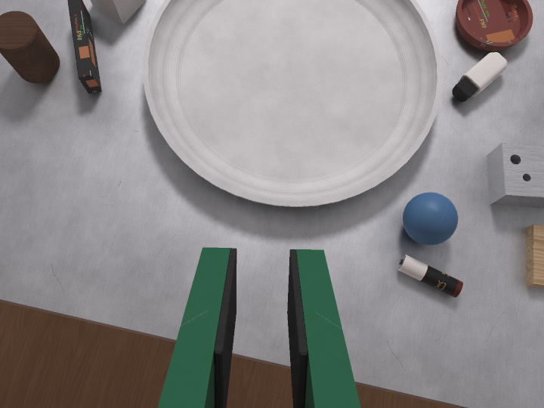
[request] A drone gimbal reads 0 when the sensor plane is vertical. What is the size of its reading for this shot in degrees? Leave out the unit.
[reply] 74
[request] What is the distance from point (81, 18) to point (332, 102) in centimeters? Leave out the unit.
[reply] 23.2
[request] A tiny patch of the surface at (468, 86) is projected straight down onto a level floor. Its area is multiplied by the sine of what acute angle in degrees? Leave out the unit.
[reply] 89
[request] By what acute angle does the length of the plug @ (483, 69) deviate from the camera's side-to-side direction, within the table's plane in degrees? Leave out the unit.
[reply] 41
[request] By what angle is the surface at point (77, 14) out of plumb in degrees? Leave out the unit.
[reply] 90
